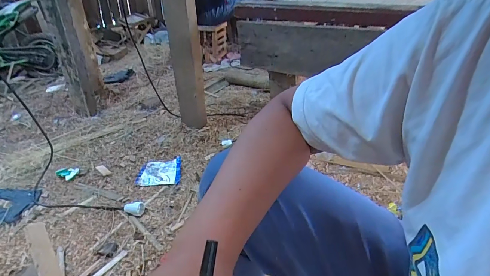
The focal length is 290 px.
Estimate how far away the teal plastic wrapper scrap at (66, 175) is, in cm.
124.3
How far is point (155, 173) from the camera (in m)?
1.212
